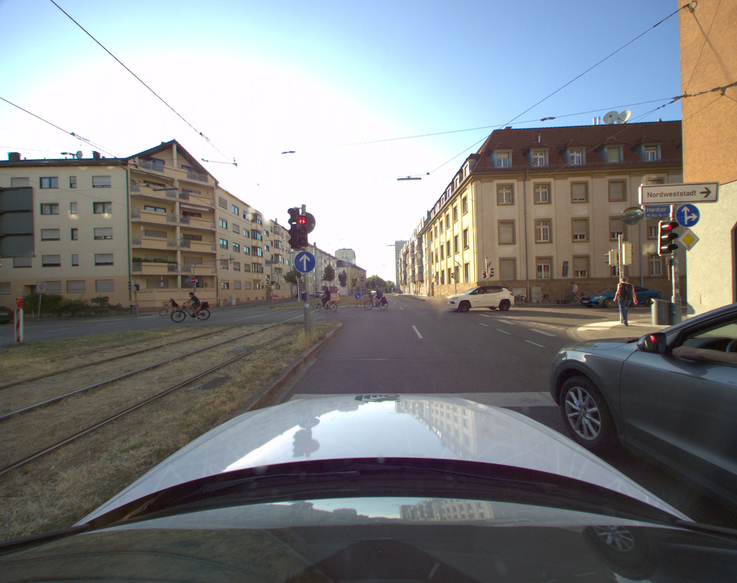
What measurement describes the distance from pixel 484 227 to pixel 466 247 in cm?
310

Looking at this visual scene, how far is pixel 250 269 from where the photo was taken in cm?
4513

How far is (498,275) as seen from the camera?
983 inches

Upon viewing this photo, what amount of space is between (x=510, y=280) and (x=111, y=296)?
40.7 meters

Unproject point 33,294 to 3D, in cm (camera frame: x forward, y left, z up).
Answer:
(2706, 3333, -43)

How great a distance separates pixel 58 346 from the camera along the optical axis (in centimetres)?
789

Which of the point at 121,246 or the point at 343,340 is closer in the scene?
the point at 343,340

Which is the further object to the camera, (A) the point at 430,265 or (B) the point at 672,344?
(A) the point at 430,265

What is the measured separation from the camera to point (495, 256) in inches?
981

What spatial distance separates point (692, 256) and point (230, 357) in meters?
13.4

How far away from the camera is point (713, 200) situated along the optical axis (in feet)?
25.5

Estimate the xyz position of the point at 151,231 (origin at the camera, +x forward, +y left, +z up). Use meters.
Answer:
(31.32, 25.24, 6.56)

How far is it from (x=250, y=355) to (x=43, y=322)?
2907cm

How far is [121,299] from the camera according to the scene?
97.2ft

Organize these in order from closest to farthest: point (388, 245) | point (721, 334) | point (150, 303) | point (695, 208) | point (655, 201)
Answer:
point (721, 334) < point (655, 201) < point (695, 208) < point (150, 303) < point (388, 245)

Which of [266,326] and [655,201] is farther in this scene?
[266,326]

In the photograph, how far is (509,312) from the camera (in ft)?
52.7

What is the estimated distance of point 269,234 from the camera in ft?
175

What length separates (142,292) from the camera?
29.6 metres

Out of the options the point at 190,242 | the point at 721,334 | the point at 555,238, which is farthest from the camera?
the point at 190,242

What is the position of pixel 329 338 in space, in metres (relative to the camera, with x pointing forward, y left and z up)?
(8.56, 1.36, -1.50)

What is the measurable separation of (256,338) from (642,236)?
32.0 meters

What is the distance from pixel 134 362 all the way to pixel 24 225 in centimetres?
521
